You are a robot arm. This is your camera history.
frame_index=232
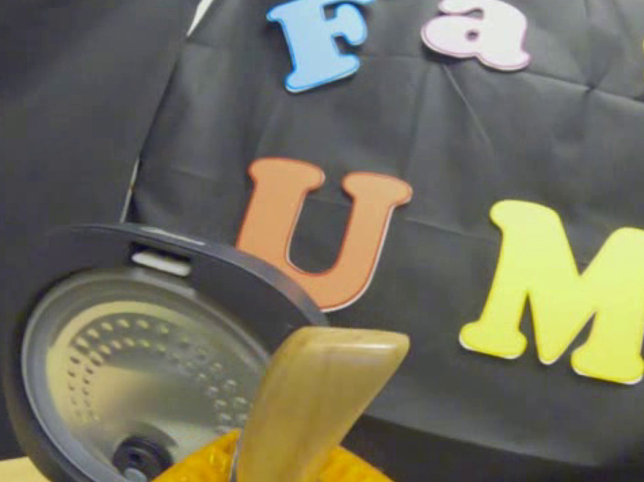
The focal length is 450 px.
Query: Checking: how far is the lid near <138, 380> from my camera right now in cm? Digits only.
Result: 21.6
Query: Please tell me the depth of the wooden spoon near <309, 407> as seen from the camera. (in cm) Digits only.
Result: 9.2
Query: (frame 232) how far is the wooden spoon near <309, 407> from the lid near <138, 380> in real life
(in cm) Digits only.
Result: 16.6
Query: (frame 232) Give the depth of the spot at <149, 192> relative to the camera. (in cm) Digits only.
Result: 86.6
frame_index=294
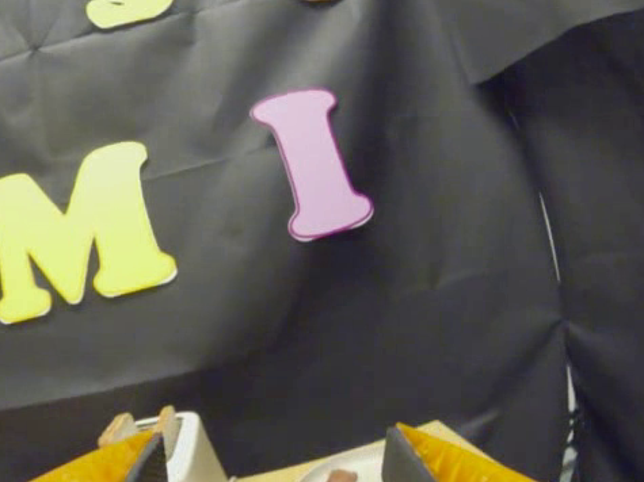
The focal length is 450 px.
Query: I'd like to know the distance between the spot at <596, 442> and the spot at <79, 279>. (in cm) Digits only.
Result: 119.1
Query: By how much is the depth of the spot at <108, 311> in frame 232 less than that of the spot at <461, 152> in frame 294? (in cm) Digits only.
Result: 61.4
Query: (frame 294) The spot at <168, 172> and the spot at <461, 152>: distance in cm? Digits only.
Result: 55.7
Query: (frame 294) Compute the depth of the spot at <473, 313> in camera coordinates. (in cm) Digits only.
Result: 82.0
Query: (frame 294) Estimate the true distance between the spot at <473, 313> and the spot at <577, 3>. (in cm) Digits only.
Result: 69.5
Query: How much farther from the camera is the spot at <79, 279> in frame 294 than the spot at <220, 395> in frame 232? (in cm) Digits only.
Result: 45.3
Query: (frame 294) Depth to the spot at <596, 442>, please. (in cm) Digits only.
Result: 78.9
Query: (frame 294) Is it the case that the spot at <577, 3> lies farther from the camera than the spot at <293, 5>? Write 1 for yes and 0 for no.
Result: 0
